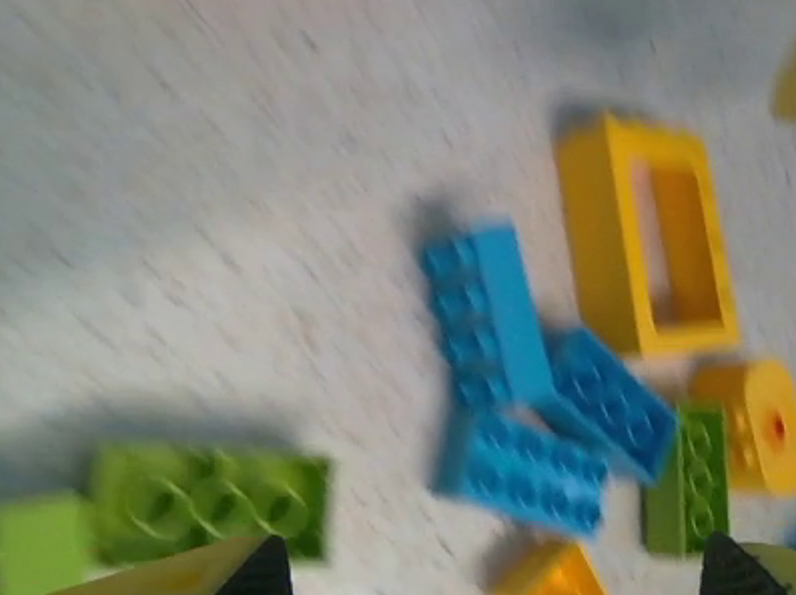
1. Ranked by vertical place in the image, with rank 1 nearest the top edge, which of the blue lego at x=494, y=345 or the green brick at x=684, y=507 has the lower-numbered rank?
The blue lego
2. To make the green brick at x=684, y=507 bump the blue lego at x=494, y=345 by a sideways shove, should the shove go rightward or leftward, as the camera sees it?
Leftward
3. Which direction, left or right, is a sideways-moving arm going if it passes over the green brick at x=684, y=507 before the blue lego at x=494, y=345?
Left
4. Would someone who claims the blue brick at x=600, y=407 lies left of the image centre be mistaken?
Yes
